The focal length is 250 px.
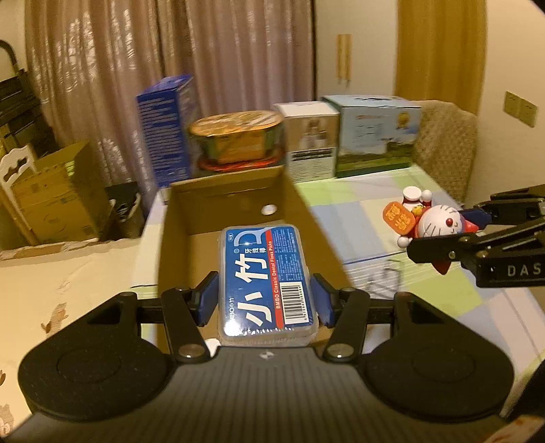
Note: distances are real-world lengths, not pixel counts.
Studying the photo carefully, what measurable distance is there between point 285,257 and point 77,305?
0.870 metres

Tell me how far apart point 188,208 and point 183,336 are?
1.397 feet

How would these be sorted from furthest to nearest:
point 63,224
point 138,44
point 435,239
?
point 138,44
point 63,224
point 435,239

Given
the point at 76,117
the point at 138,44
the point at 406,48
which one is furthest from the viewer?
the point at 76,117

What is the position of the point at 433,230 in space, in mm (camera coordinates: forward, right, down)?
(155, 121, 11)

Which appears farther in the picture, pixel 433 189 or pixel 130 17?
pixel 130 17

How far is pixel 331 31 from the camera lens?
98.8cm

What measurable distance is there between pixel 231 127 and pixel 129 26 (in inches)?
48.98

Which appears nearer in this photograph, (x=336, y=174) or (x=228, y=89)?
(x=336, y=174)

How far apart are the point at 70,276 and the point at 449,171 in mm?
1562

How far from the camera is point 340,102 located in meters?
0.564

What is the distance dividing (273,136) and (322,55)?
0.997 meters

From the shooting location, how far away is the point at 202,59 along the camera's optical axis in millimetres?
1222

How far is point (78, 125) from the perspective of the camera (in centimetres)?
127.0

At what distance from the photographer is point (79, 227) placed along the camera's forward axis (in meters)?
0.933

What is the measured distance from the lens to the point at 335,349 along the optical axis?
6.1 centimetres

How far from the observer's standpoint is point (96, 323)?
69 millimetres

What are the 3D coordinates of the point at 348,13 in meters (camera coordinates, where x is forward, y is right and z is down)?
(0.792, 0.351, -0.866)

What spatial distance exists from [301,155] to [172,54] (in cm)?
105.9

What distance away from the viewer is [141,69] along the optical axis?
118.7cm

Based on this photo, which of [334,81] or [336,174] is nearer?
[336,174]

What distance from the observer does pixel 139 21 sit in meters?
0.994

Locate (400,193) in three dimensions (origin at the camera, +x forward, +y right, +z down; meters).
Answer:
(0.600, 0.351, -0.058)
